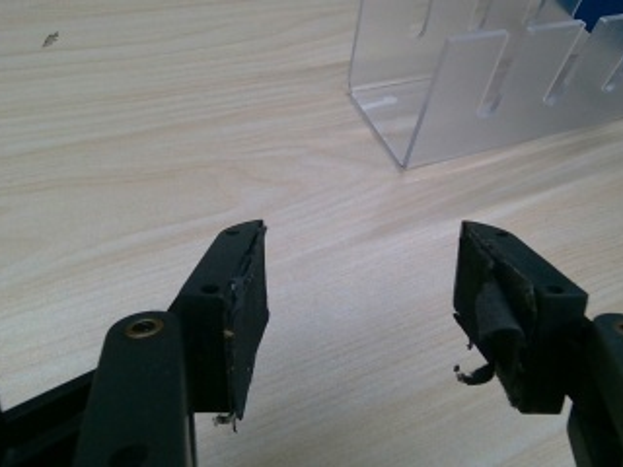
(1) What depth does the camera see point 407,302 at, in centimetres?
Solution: 16.1 centimetres
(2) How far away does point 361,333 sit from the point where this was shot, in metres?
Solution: 0.153 metres
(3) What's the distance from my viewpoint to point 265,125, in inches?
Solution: 8.5 inches
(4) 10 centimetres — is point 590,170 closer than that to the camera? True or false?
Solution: false
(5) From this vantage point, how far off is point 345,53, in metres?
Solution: 0.259 metres
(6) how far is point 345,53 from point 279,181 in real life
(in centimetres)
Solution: 11.6 centimetres
